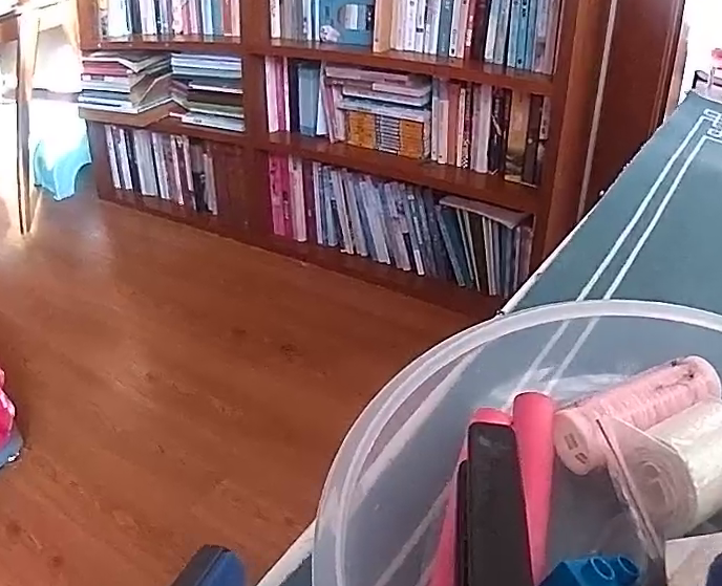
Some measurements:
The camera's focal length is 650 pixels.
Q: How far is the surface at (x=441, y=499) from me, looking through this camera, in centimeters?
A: 21.1 cm
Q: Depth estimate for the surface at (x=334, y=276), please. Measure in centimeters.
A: 166.4 cm
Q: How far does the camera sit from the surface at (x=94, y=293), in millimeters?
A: 1661 mm
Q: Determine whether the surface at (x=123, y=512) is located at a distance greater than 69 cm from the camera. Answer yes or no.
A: yes
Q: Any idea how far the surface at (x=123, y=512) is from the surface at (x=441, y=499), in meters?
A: 0.993 m
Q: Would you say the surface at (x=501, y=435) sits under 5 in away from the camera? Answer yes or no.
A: no
